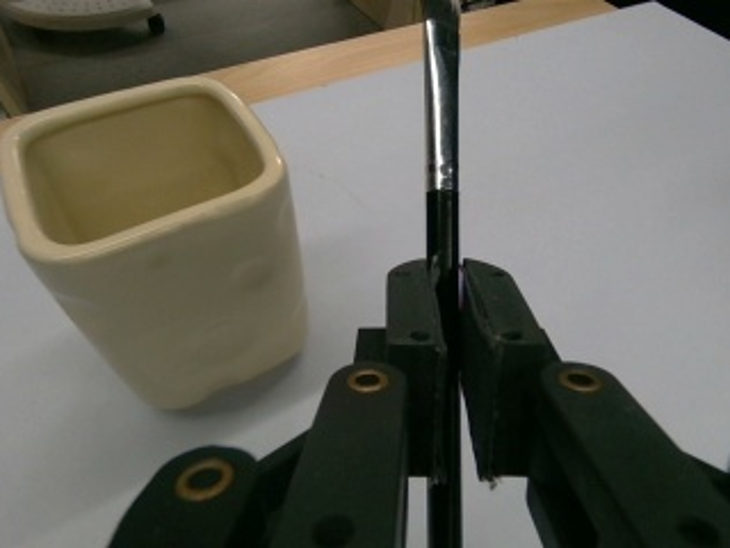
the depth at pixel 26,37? Pixel 26,37 sits 1610 mm from the camera.
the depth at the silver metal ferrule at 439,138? The silver metal ferrule at 439,138 sits 90 mm from the camera.
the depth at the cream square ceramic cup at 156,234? The cream square ceramic cup at 156,234 sits 146 mm from the camera.
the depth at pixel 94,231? Pixel 94,231 sits 216 mm from the camera.
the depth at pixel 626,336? Pixel 626,336 sits 249 mm from the camera.
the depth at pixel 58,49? Pixel 58,49 sits 1571 mm from the camera.
